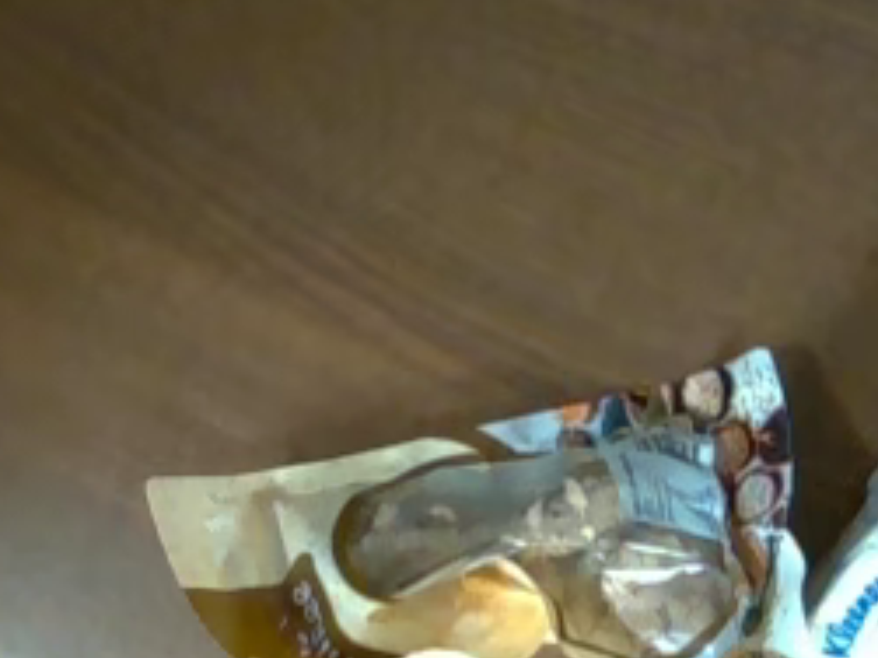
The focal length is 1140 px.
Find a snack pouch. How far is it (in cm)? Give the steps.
Position in the image: (575, 530)
Opposite edges: (232, 656), (790, 537)
Size in the image = sqrt((790 - 232)**2 + (656 - 537)**2) = 571 px
Real size ~ 18.0 cm
Depth = focal length * real size / size in the image = 1140 * 18.0 / 571 = 35.9 cm
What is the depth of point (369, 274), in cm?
44.0
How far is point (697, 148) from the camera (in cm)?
41.4
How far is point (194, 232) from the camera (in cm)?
46.2
